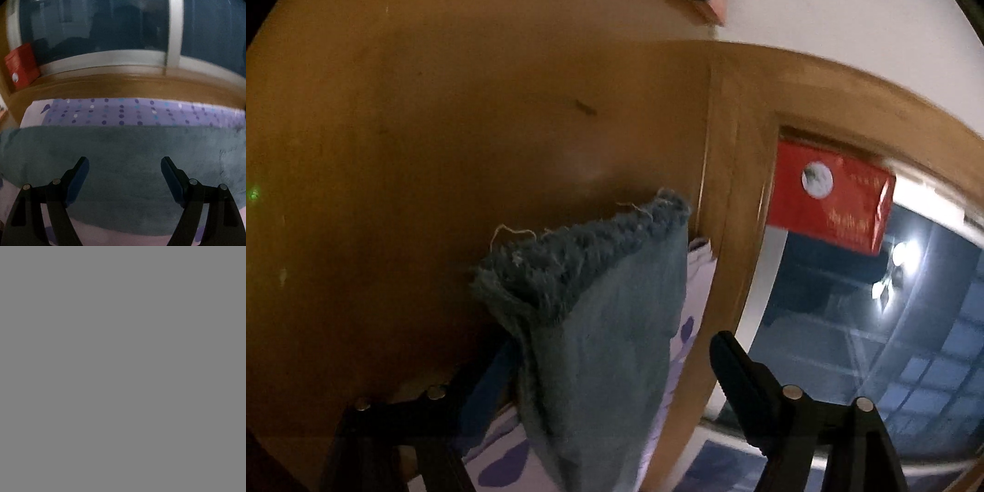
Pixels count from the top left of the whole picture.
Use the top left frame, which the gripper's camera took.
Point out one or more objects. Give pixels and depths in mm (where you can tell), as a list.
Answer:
- wooden window sill (121, 85)
- dark window (93, 28)
- lilac polka-dot bed sheet (121, 112): 291 mm
- grey-blue garment (125, 151): 214 mm
- red box (21, 64)

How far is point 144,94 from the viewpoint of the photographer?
1.038 ft

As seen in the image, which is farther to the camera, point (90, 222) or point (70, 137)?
point (70, 137)

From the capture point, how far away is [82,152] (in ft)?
0.704

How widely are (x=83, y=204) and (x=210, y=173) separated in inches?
9.36

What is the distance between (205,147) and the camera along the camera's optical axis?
0.676 ft

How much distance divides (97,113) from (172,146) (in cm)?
19.5

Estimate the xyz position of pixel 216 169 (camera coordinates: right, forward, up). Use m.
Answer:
(0.193, 0.167, -0.093)

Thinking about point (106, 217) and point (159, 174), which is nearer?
point (106, 217)

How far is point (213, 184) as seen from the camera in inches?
5.79

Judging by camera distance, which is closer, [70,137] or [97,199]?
[97,199]

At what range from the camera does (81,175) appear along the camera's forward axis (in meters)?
0.088

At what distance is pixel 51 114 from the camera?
29.1 cm

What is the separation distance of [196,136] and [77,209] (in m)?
0.281

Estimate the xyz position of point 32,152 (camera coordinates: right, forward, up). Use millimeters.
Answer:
(-217, 209, -68)

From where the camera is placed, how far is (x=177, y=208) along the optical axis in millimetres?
132

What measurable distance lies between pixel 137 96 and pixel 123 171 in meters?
0.208

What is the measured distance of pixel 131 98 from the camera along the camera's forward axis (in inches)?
12.55
